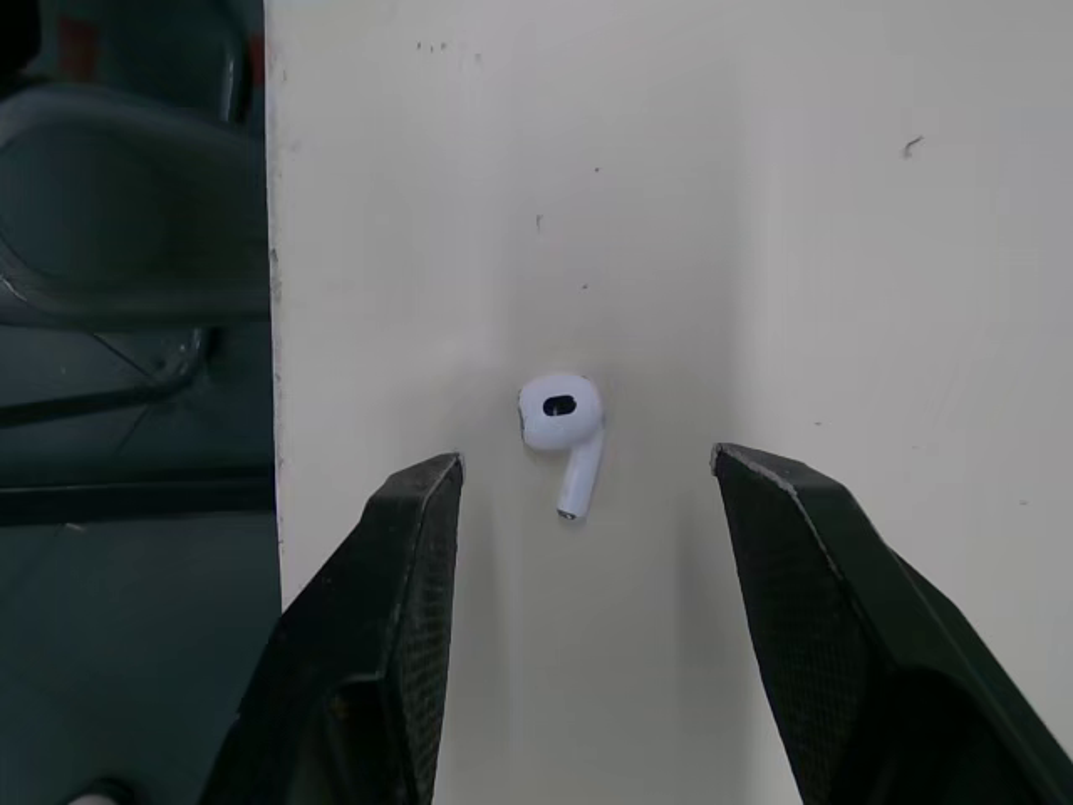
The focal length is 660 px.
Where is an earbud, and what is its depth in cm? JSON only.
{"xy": [560, 406], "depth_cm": 13.2}
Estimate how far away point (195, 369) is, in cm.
79.6
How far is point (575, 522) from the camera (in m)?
0.14
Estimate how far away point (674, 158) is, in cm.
13.0
